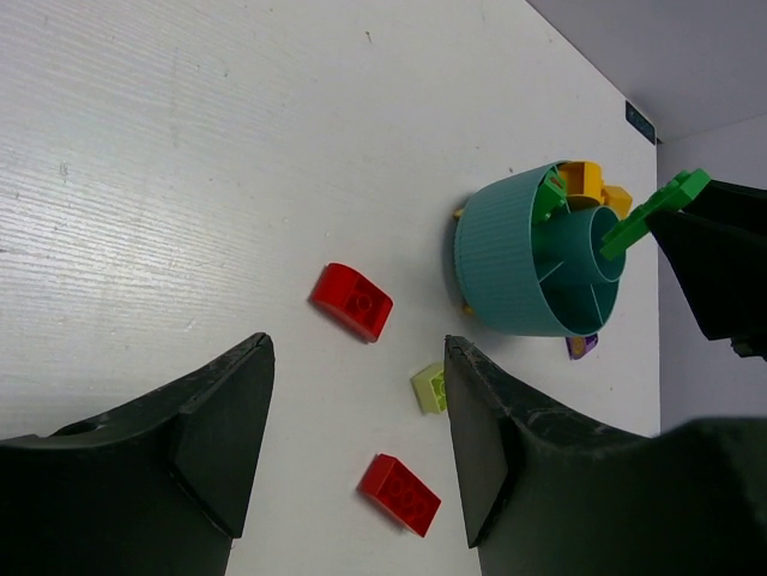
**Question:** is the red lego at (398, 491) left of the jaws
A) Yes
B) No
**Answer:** B

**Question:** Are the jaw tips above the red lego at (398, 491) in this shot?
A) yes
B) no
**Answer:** A

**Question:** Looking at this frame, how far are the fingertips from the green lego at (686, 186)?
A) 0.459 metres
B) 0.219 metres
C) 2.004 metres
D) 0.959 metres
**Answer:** B

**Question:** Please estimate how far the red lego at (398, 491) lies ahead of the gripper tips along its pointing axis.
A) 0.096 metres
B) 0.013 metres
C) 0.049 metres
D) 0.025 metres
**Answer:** D

